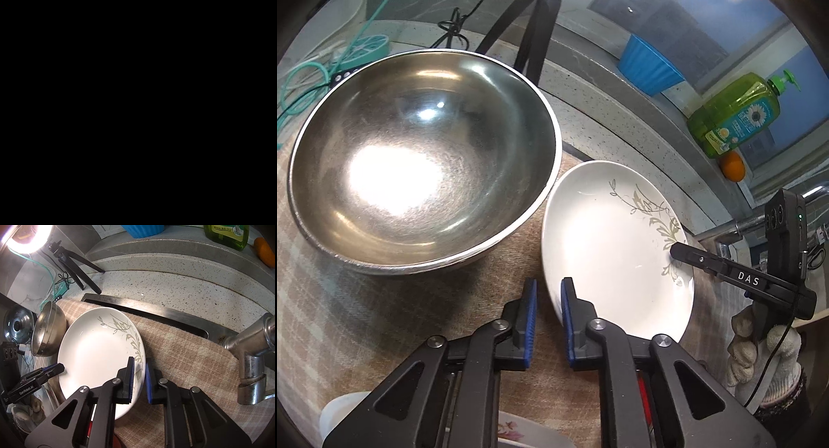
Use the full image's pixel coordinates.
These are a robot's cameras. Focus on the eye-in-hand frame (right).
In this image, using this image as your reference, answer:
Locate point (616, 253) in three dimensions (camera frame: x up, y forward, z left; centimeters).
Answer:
(-2.2, 18.3, -6.0)

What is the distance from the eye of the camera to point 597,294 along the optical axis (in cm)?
15.9

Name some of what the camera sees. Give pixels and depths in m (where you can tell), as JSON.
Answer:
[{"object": "blue ribbed cup", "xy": [650, 66], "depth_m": 0.209}, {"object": "large steel bowl", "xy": [422, 162]}, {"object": "beige checked cloth", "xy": [380, 310], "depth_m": 0.092}, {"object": "green soap bottle", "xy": [736, 113]}]

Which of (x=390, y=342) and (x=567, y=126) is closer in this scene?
(x=390, y=342)

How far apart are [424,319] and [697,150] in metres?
0.438

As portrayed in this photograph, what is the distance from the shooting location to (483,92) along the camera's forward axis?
0.366ft

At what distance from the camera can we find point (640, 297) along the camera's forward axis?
0.178 m

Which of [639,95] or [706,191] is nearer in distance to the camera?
[639,95]

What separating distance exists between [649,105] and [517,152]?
275mm

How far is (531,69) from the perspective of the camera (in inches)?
7.08

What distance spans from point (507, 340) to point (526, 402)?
0.285ft

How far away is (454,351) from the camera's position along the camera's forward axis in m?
0.065

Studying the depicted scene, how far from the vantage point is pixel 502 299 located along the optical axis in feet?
0.428

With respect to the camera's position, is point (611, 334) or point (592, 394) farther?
point (592, 394)

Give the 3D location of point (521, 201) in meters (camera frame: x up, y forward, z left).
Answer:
(0.012, 0.093, 0.012)

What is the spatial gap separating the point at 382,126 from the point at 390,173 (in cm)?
3.4

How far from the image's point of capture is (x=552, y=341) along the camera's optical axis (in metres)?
0.134

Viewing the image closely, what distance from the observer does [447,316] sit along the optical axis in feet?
0.366
